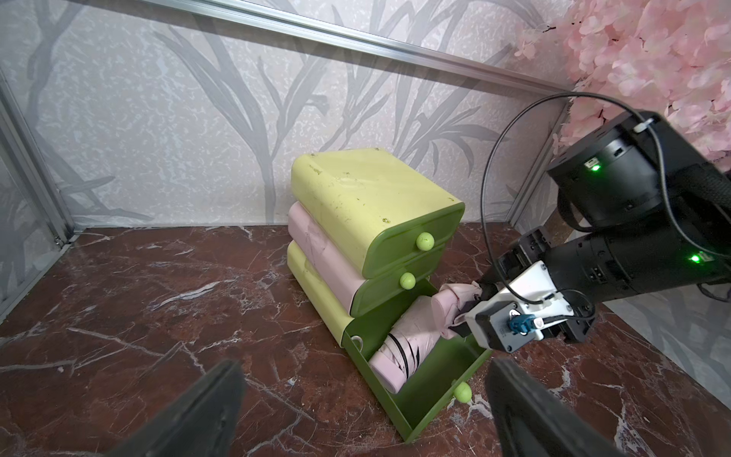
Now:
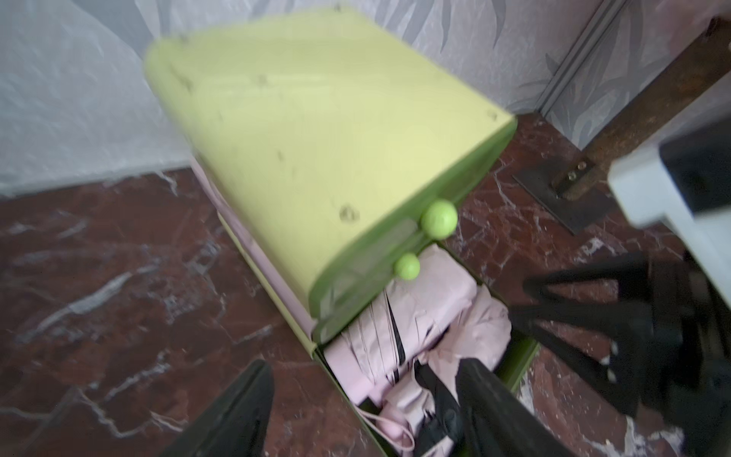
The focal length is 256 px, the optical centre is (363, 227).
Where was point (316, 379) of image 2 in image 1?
[340, 365]
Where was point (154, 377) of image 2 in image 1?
[230, 344]
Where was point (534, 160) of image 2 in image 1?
[503, 252]
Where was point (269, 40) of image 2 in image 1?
[348, 159]
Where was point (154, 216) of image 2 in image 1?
[236, 251]
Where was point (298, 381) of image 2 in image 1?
[327, 363]
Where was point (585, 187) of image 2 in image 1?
hidden
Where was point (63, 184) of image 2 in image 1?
[180, 225]
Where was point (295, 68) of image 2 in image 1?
[360, 170]
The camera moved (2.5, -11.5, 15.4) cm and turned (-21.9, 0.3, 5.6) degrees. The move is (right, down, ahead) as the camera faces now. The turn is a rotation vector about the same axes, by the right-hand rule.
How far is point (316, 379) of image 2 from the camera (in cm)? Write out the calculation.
Match in image 1: (340, 365)
Lens distortion: small, but non-square pixels can throw off triangulation
Depth: about 27.7 cm
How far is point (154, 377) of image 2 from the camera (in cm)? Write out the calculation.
Match in image 1: (230, 344)
Lens distortion: small, but non-square pixels can throw off triangulation
Depth: about 26.1 cm
